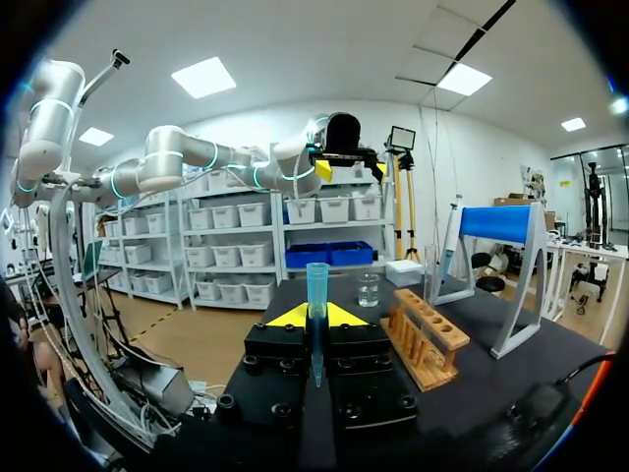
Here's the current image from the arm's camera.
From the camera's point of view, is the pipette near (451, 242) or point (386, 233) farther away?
point (386, 233)

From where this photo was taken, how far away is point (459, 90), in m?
1.80 m

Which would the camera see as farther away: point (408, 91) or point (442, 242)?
point (442, 242)

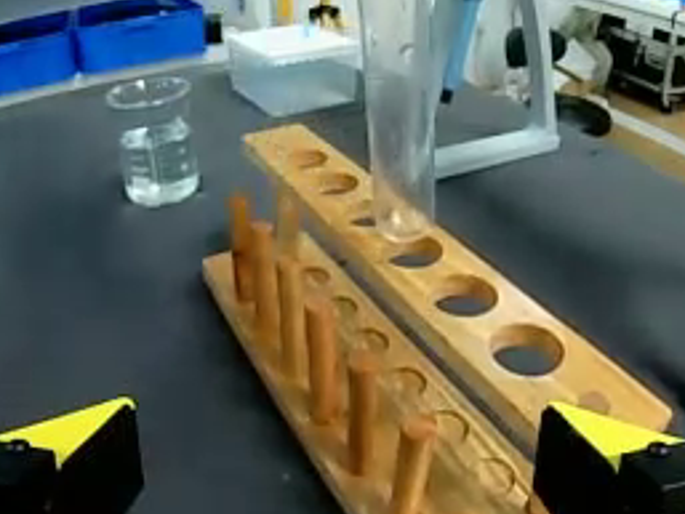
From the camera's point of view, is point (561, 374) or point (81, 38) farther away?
point (81, 38)

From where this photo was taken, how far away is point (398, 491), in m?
0.16 m

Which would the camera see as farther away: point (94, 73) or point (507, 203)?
point (94, 73)

